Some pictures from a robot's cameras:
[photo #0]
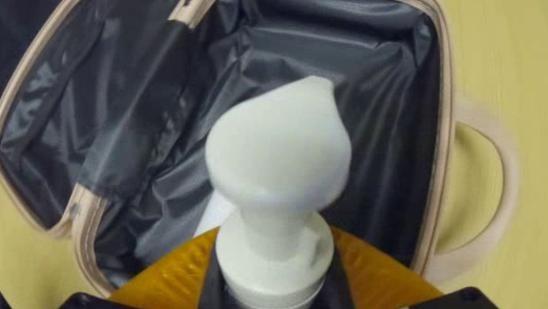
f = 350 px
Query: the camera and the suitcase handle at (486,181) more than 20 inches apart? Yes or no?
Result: no
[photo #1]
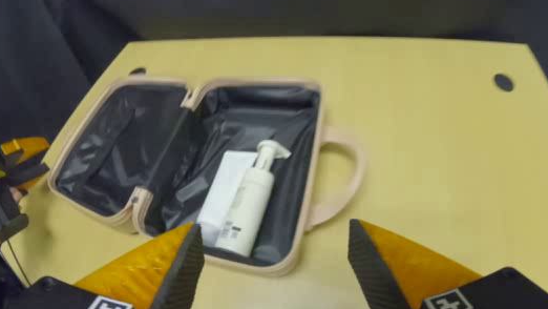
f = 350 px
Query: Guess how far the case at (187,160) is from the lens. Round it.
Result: 21 inches
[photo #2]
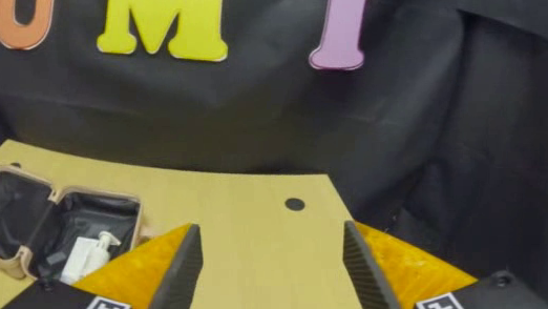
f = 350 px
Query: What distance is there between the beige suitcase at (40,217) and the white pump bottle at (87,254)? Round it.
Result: 6 inches
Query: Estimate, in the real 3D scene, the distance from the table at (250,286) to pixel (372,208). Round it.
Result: 26 inches
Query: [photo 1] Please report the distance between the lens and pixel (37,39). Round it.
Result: 32 inches
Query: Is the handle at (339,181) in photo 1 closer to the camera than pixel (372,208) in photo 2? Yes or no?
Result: yes
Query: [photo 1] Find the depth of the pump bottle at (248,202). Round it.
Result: 18 inches
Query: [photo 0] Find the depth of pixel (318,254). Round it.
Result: 4 inches
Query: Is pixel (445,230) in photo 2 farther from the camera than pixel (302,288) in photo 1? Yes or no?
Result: yes
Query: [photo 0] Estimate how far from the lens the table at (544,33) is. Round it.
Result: 11 inches
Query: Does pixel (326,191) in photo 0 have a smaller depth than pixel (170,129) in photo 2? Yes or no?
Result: yes
